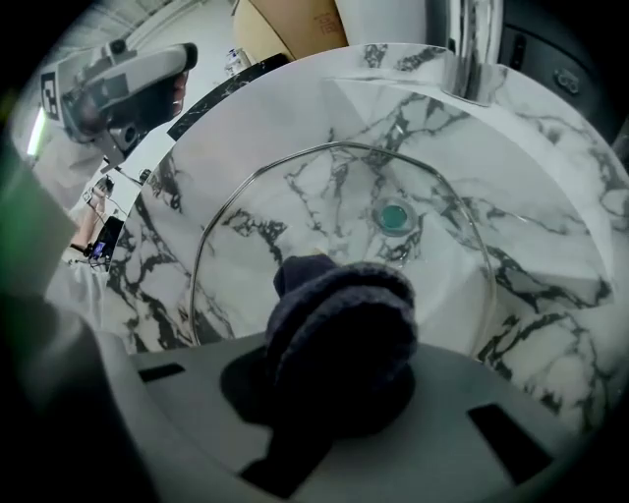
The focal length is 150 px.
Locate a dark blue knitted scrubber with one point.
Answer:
(338, 334)

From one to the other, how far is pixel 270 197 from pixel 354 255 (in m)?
0.19

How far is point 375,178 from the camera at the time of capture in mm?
212

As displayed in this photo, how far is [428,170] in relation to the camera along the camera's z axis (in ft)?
0.42

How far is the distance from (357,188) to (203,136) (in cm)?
24.1

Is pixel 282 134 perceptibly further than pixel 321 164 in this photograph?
No

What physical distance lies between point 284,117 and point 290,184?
11.5 cm

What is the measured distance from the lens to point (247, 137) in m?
0.18

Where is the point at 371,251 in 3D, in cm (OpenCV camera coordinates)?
(6.2, 0.0, 17.6)

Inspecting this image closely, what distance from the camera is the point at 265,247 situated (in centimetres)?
22.0

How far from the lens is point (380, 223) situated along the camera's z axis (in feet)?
0.61

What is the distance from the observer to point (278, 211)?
240 mm

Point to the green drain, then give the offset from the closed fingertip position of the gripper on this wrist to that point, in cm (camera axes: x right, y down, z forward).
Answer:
[395, 216], offset (10.7, -10.0, 7.6)

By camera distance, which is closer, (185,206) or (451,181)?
(451,181)

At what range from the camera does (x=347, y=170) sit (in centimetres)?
23.3

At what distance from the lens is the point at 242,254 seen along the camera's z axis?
227mm

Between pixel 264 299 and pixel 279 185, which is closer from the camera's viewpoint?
pixel 264 299

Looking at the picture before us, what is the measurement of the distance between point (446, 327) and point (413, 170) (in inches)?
7.36

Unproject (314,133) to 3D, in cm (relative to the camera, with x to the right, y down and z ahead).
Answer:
(-1.2, -21.7, 22.7)
